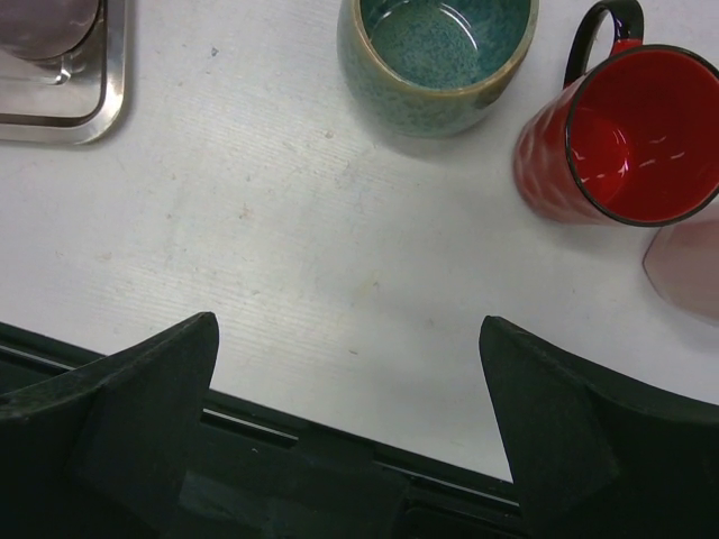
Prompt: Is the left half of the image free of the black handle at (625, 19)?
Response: yes

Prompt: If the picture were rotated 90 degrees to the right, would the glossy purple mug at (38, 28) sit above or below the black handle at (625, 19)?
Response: above

